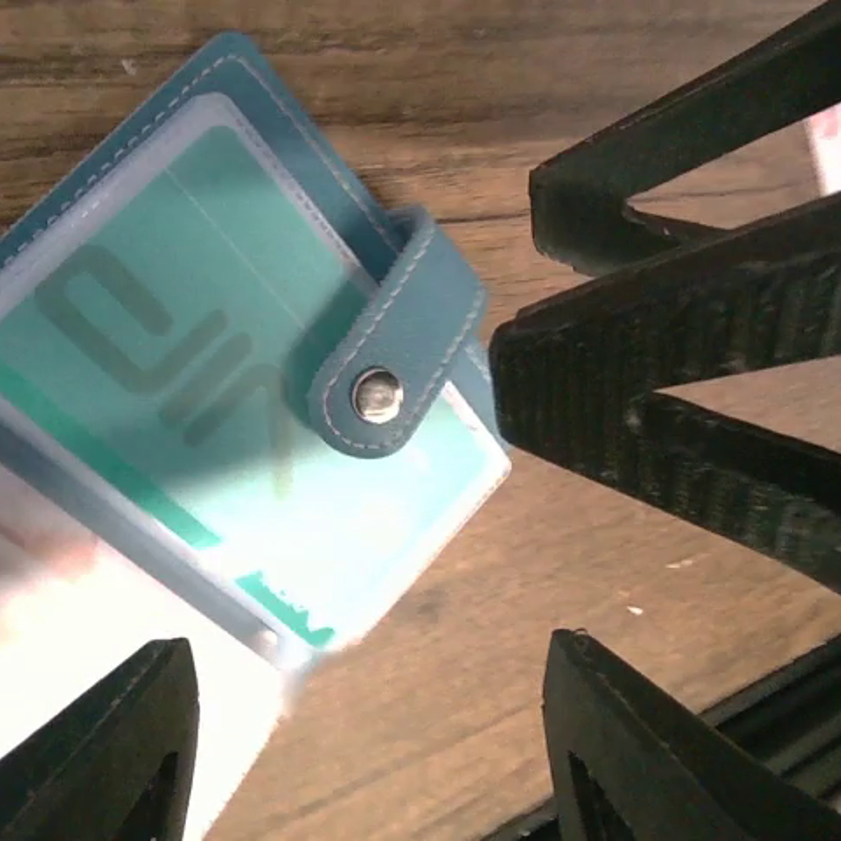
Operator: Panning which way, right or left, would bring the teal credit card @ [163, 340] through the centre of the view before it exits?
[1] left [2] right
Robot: 1
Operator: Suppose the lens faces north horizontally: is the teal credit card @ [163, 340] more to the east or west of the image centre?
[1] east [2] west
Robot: 2
